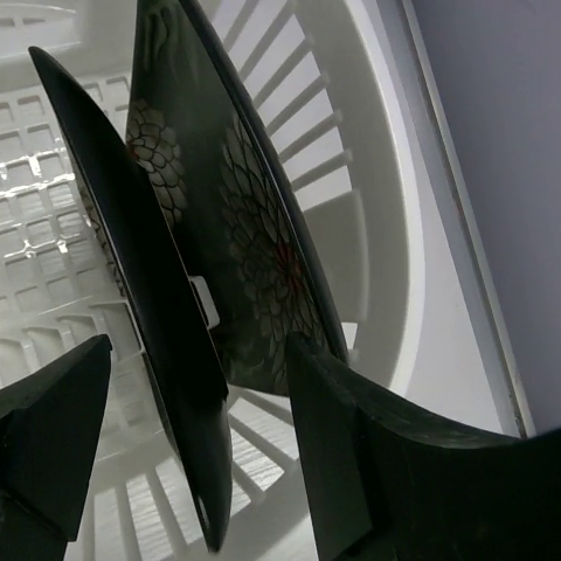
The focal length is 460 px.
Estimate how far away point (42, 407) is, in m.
0.09
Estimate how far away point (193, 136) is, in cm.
24.3
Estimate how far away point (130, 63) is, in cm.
34.4
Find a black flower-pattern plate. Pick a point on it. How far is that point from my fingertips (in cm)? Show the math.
Where the fingertips would meet: at (197, 343), depth: about 14.9 cm
Black flower-pattern plate: at (186, 376), depth: about 15.6 cm
Forward = object depth - fingertip depth = 15.6 - 14.9 = 0.7 cm
Right of the fingertips: about -0.4 cm
Down from the fingertips: about 1.2 cm
Distance = sqrt(forward^2 + right^2 + down^2) = sqrt(0.7^2 + (-0.4)^2 + 1.2^2) = 1.4 cm
